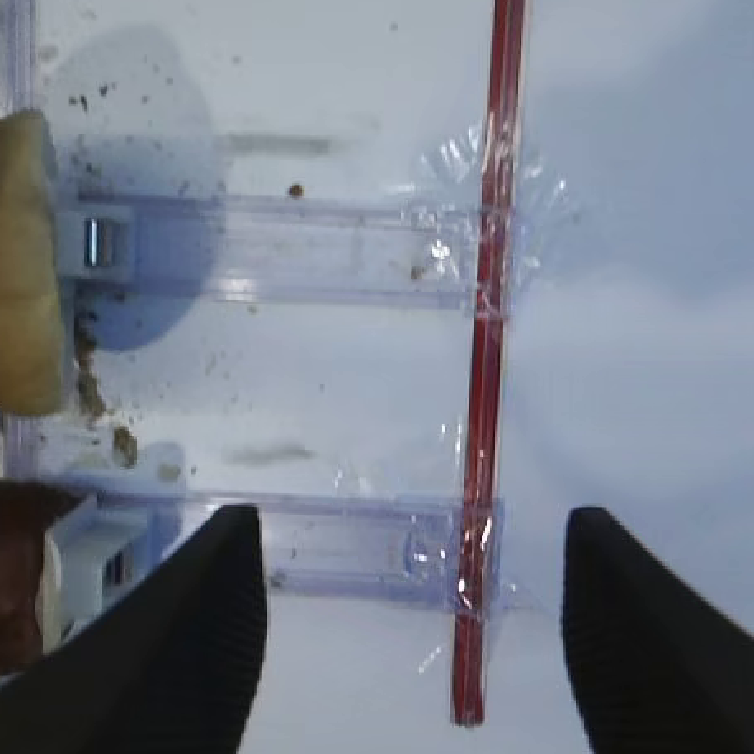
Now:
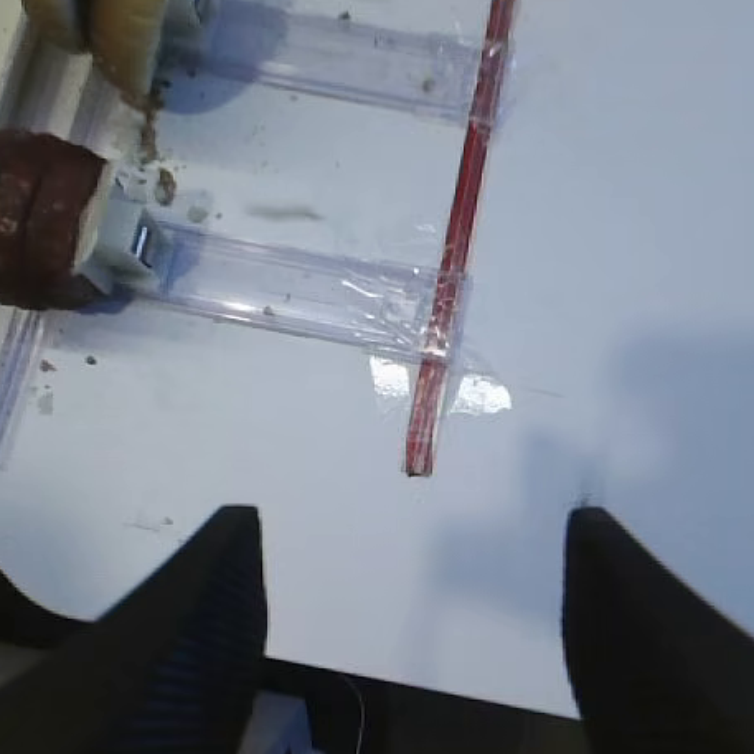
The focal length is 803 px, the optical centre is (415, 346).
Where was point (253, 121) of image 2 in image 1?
[209, 347]
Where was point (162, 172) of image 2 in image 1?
[116, 430]
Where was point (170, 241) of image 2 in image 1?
[149, 523]
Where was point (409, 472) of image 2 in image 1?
[459, 722]
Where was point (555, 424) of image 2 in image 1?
hidden
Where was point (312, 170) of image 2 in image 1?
[293, 400]
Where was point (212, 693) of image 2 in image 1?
on the gripper
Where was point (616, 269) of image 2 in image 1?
[669, 471]
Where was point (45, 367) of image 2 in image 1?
hidden
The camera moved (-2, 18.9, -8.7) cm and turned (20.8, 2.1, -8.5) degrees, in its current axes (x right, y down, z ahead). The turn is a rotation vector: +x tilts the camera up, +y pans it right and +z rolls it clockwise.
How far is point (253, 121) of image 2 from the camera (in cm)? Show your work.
Match in image 1: (209, 347)
Lens distortion: small
Corrected for the turn = (209, 347) rotated by (-20.8, -2.1, 8.5) degrees = (143, 616)
Disparity in y = 616 - 121 = 495 px
Pixels from centre = 616 - 346 = 270 px
Depth = (focal length * move down - pixels from centre * move ahead) / disparity = (803 * 18.9 - 270 * (-8.7)) / 495 = (15176.7 - (-2349)) / 495 = 17525.7 / 495 = 35.4 cm
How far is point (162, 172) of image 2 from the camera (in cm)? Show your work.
Match in image 1: (116, 430)
Lens distortion: small
Corrected for the turn = (116, 430) rotated by (-20.8, -2.1, 8.5) degrees = (15, 698)
Disparity in y = 698 - 172 = 526 px
Pixels from centre = 698 - 346 = 352 px
Depth = (focal length * move down - pixels from centre * move ahead) / disparity = (803 * 18.9 - 352 * (-8.7)) / 526 = (15176.7 - (-3062.4)) / 526 = 18239.1 / 526 = 34.7 cm
